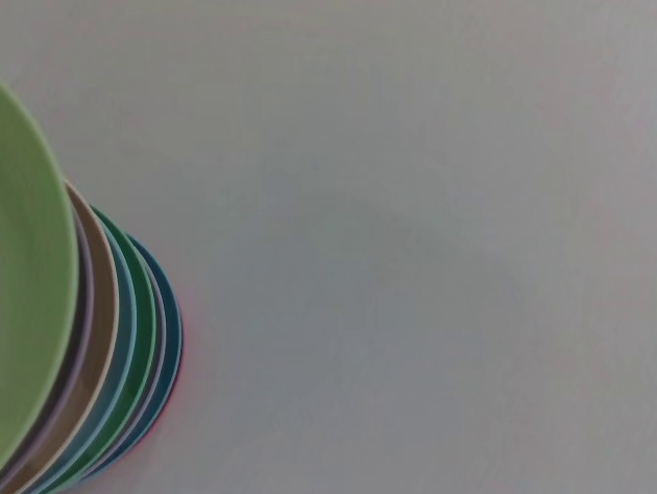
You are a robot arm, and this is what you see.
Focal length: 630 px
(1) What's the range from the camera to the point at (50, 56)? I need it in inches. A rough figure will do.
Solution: ~20 in.
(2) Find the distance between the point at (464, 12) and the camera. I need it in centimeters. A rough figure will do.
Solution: ~50 cm.
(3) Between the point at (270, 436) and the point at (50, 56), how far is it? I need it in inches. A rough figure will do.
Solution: ~13 in.
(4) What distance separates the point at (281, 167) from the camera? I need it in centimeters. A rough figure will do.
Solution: ~50 cm.
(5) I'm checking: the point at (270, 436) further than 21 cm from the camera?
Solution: Yes.
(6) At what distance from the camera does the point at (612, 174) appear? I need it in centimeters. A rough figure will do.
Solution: ~46 cm.
